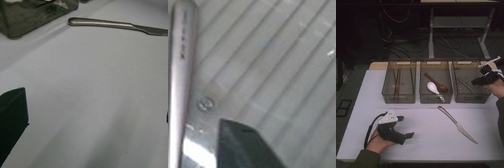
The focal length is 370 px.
1. How far does the fork at 175,148 lie from the point of view of this shot? Give it in centimeters.
16.5
2. Which is the more distant of point 180,136 and point 237,55?
point 237,55
3. In this picture, how far from the camera is point 324,72? Give it in centimeters.
20.4
4. So how far away from us is point 304,76 in this picture? Give it in centimeters.
20.0
5. What distance is point 278,69 from the camera at? Give it in centimeters.
19.9
6. distance camera point 216,21
Give it in centimeters.
20.3
